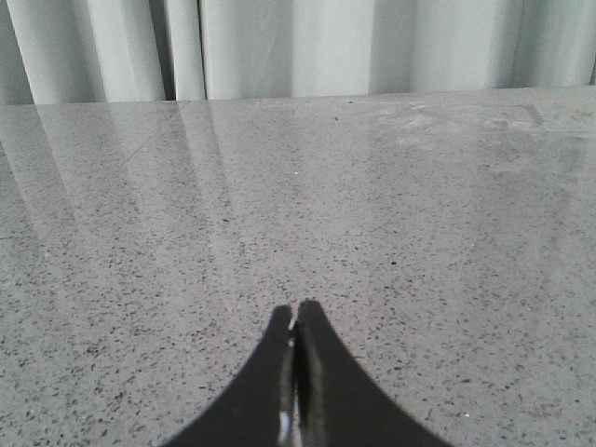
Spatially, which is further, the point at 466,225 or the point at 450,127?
the point at 450,127

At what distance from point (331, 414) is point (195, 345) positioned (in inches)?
6.64

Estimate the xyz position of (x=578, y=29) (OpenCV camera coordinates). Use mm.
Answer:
(363, -234, 590)

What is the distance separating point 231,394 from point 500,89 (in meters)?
0.65

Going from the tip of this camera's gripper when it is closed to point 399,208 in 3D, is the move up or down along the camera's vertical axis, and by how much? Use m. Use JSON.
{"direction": "up", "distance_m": 0.035}

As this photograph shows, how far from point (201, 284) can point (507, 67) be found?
561mm

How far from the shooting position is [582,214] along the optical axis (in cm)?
31.7

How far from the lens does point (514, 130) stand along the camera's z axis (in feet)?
1.56

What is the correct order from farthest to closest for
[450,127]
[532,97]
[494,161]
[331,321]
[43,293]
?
1. [532,97]
2. [450,127]
3. [494,161]
4. [43,293]
5. [331,321]

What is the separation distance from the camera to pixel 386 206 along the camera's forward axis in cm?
34.3

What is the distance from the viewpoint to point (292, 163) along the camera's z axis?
0.43 meters

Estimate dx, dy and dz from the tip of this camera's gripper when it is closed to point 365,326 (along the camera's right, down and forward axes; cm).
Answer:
(3.2, 2.5, 11.3)

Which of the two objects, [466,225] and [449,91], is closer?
[466,225]

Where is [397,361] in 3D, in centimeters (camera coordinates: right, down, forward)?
(4.6, 6.7, 20.9)

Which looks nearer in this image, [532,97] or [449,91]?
[532,97]

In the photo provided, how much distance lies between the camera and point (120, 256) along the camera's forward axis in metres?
0.30

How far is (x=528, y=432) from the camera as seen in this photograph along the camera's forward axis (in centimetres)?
17.5

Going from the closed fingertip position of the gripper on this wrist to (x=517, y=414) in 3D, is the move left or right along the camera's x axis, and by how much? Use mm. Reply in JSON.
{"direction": "right", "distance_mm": 84}

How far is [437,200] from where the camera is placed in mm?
347

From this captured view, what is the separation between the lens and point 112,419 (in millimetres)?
189

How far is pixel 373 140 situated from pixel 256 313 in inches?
11.20

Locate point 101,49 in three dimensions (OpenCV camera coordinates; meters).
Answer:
(-0.266, -0.225, 0.639)

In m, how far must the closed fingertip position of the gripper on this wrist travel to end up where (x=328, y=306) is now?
0.13

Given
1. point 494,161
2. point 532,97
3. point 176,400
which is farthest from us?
point 532,97

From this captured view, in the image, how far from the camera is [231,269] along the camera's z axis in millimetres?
279

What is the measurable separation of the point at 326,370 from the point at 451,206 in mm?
281

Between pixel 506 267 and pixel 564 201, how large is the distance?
0.352 feet
